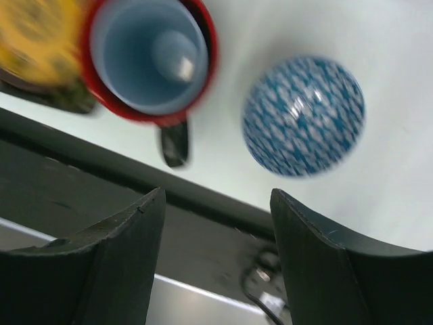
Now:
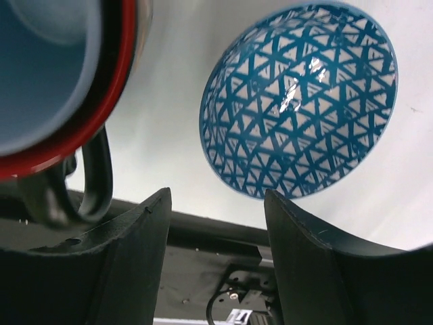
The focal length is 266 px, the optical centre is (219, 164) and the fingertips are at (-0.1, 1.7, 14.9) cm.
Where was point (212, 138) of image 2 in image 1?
[251, 135]
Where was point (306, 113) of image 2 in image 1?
[315, 125]
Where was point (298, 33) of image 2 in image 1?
[302, 72]
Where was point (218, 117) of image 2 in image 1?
[255, 123]
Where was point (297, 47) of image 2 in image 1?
[303, 81]
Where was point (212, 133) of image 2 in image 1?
[251, 132]
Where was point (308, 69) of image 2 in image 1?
[312, 95]
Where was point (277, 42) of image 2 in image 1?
[290, 78]
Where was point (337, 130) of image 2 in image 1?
[335, 137]
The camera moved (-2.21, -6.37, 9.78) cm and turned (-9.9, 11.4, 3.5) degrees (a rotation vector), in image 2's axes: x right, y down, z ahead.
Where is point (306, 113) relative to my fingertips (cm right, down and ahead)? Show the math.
Match in image 1: (315, 125)
Lens distortion: small
Without the rotation = (315, 125) rotated by (9.9, -11.4, -3.5) degrees = (257, 75)
Disparity in x = 257 − 306 = -49 px
Pixels from centre = 257 − 219 = 38 px
Depth = (focal length × move right − pixels from centre × move ahead) / disparity = (266 × (-2.21) − 38 × 9.78) / (-49) = (-587.86 − 371.64) / (-49) = -959.5 / (-49) = 19.6 cm
Right of the camera = (x − centre x) × depth / focal length = (306 − 219) × 19.6 / 266 = 6.4 cm
Down from the camera = (y − centre y) × depth / focal length = (113 − 164) × 19.6 / 266 = -3.8 cm
From the fingertips = (right, down, depth) − fingertips = (6.4, -3.8, 19.6) − (-0.1, 1.7, 14.9) = (6.5, -5.5, 4.7) cm
Between the fingers? no
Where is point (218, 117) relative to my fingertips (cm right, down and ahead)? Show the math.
Match in image 1: (255, 123)
Lens distortion: small
Without the rotation = (255, 123) rotated by (9.9, -11.4, -3.5) degrees = (198, 74)
Disparity in y = 74 − 117 = -43 px
Pixels from centre = 74 − 164 = -90 px
Depth = (focal length × move down − pixels from centre × move ahead) / disparity = (266 × (-6.37) − (-90) × 9.78) / (-43) = (-1694.42 − (-880.2)) / (-43) = -814.22 / (-43) = 18.9 cm
Right of the camera = (x − centre x) × depth / focal length = (218 − 219) × 18.9 / 266 = -0.1 cm
Down from the camera = (y − centre y) × depth / focal length = (117 − 164) × 18.9 / 266 = -3.3 cm
From the fingertips = (right, down, depth) − fingertips = (-0.1, -3.3, 18.9) − (-0.1, 1.7, 14.9) = (0.0, -5.0, 4.0) cm
Between the fingers? no
